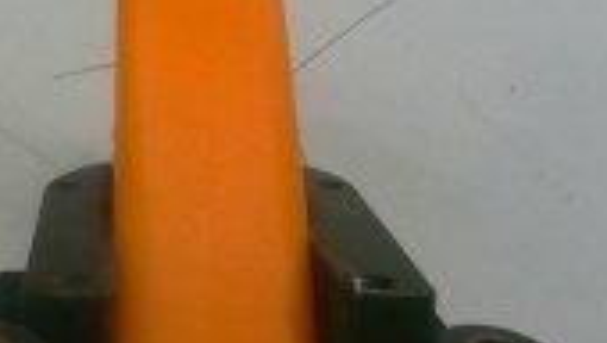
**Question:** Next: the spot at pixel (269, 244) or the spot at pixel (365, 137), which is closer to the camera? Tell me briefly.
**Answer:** Should be the spot at pixel (269, 244).

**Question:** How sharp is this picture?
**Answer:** The picture is soft and slightly blurry, with little fine detail.

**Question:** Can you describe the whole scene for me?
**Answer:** A smooth, bright orange object runs down from the top edge of the photo between two dark gripper jaws. Behind it is a pale grey surface with a few thin dark lines and small specks on it.

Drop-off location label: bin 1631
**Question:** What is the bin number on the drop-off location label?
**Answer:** Bin 1631

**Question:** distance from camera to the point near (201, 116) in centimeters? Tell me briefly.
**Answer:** Roughly 9.1 centimetres from the viewpoint.

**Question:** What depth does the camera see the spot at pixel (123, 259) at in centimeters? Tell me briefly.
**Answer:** Roughly 8.3 centimetres from the viewpoint.

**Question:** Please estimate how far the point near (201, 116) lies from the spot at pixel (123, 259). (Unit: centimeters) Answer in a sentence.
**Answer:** My estimate is 2.0 centimetres.

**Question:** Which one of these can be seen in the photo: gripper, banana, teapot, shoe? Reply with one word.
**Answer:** Gripper

